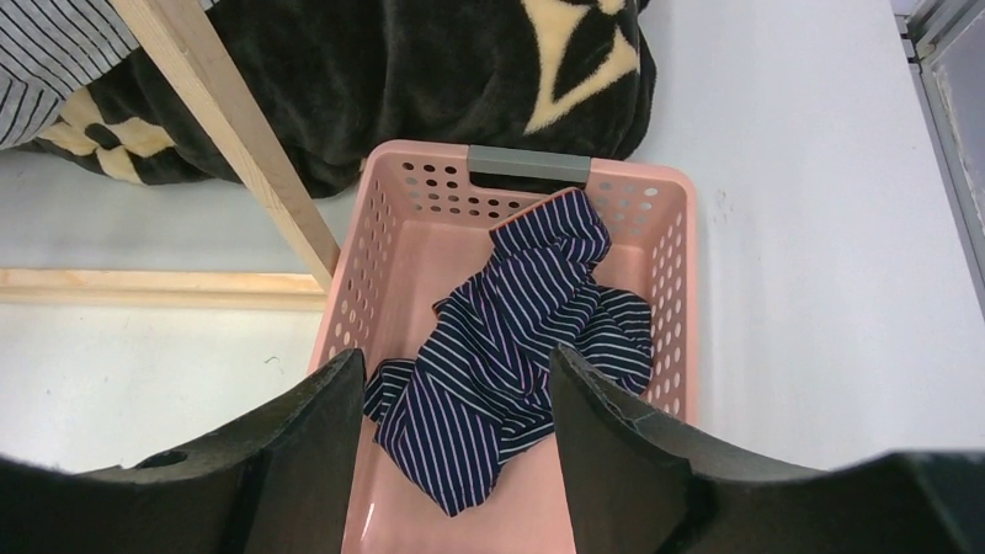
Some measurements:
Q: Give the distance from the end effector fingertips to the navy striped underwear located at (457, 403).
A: approx. 7.0 in
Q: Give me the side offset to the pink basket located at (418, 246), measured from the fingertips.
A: left: 1.2 in
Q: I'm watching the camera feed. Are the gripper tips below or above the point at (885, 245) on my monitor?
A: below
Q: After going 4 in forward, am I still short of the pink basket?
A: yes
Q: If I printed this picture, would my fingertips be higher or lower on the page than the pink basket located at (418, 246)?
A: lower
